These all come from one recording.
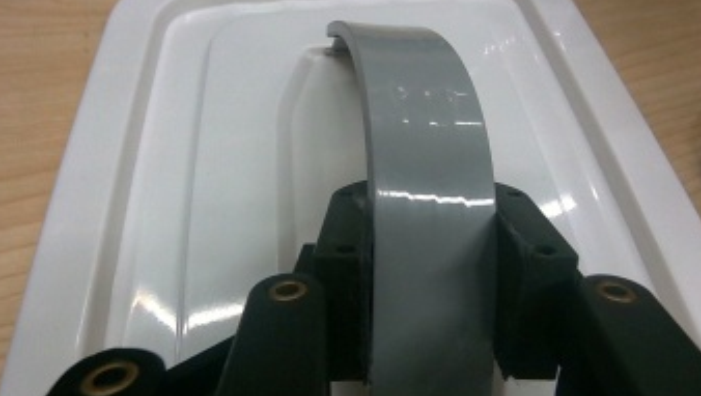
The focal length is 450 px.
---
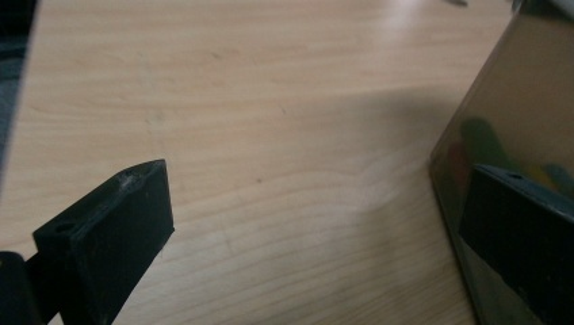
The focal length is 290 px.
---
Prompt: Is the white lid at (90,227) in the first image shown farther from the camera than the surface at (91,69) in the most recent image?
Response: No.

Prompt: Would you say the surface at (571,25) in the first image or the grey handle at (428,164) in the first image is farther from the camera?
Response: surface at (571,25) in the first image

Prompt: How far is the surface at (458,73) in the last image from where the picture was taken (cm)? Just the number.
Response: 31.5

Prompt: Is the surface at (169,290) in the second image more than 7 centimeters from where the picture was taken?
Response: Yes.

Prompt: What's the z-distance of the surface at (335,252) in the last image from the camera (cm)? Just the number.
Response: 16.3

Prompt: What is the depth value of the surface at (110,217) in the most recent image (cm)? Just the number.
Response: 6.4

